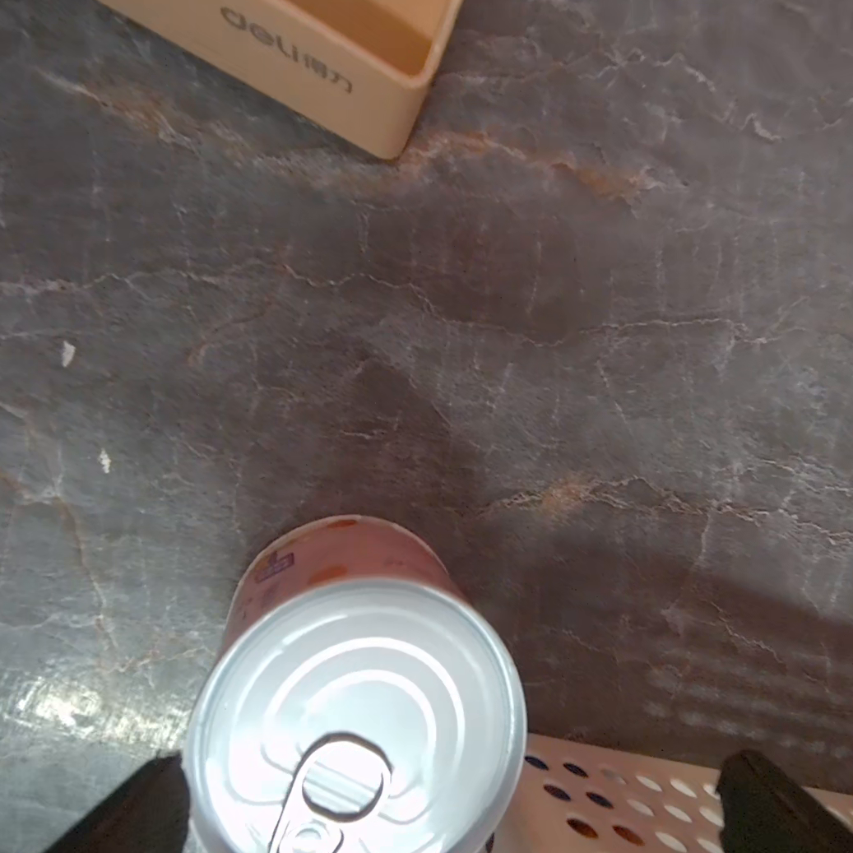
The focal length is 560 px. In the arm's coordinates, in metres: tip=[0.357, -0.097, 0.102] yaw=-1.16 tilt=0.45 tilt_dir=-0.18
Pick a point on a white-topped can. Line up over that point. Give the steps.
White-topped can: at (357, 723)
Spot straight below the gripper: (417, 690)
Error right in the picture ≈ -0.014 m
Error up in the picture ≈ -0.006 m
Picture right, in the arm's axes = (cos(yaw), sin(yaw)) = (cos(-1.16), sin(-1.16)) = (0.399, -0.917)
Picture up, in the arm's axes = (-sin(yaw), cos(yaw)) = (0.917, 0.399)
Move = error right × picture right + error up × picture up = -0.014 × (0.399, -0.917) + (-0.006) × (0.917, 0.399) = (-0.011, 0.010) m
Goal = tip + move = (0.357, -0.097) + (-0.011, 0.010) = (0.346, -0.087) m
Distance to move = √((-0.011)² + 0.010²) = 0.015 m
Lined up to begin with (within 0.02 m)? 0.015 < 0.02, so yes
